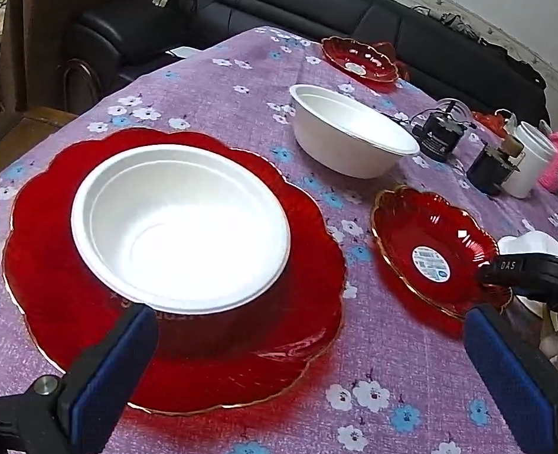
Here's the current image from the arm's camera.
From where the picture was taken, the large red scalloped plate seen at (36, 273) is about 154 mm away.
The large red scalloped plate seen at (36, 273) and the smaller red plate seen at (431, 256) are 326 mm apart.
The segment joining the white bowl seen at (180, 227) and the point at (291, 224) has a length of 79 mm.
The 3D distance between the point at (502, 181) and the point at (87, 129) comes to 534 mm.
